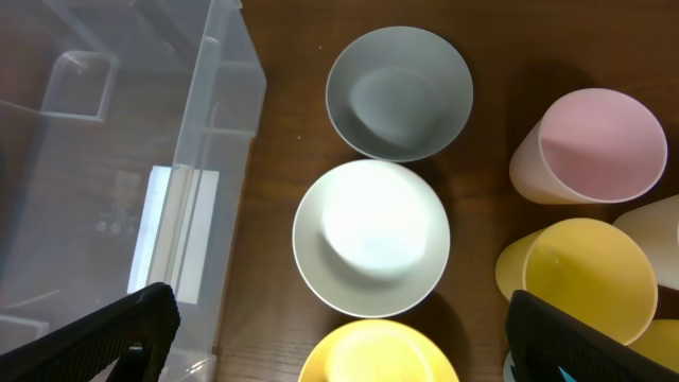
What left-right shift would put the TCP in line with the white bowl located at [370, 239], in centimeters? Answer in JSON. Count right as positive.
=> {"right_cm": 2.9}
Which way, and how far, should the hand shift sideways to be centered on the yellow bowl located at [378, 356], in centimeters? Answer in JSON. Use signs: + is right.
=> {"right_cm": 3.4}
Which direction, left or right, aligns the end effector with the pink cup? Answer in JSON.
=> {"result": "right"}
